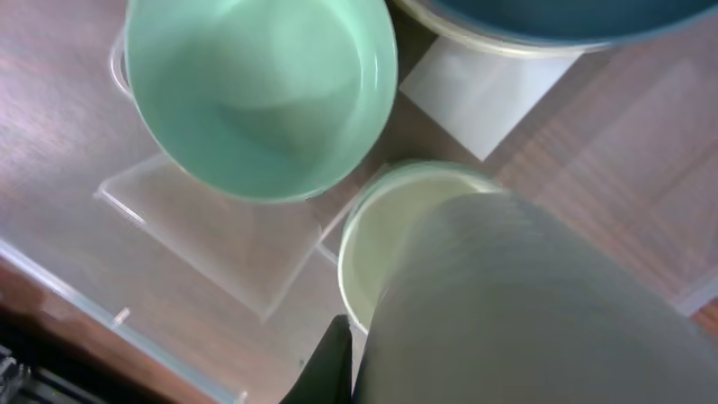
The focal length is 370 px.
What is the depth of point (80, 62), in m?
0.228
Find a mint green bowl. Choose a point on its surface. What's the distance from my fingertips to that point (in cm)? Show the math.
Where the fingertips would meet: at (354, 334), depth ~ 9.5 cm
Mint green bowl: at (263, 74), depth ~ 20.3 cm
Forward = object depth - fingertip depth = 20.3 - 9.5 = 10.8 cm
Right of the fingertips ~ -5.2 cm
Down from the fingertips ~ -10.5 cm
Total distance = sqrt(forward**2 + right**2 + down**2) = sqrt(10.8**2 + (-5.2)**2 + (-10.5)**2) = 15.9 cm
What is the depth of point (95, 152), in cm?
24.4
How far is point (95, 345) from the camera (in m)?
0.288
